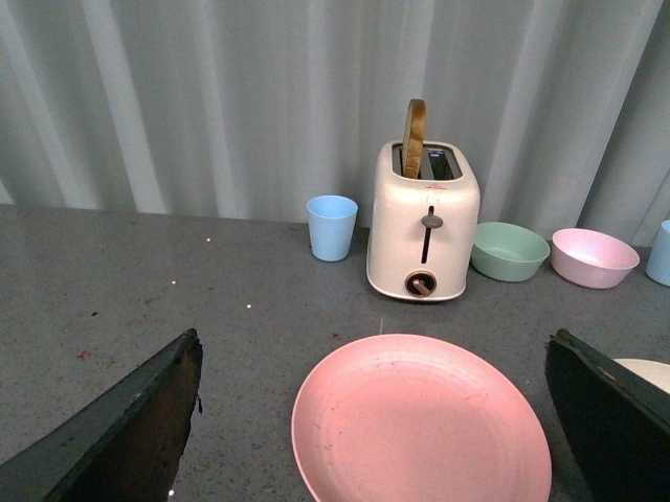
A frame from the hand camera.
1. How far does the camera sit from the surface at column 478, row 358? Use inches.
Roughly 17.7in.
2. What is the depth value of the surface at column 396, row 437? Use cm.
Roughly 39.2cm.
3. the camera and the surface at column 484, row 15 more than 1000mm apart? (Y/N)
N.
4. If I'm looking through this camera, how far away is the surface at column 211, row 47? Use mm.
Roughly 599mm.
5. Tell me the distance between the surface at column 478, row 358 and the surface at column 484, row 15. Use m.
Roughly 0.466m.
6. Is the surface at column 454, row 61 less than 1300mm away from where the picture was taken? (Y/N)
Y.
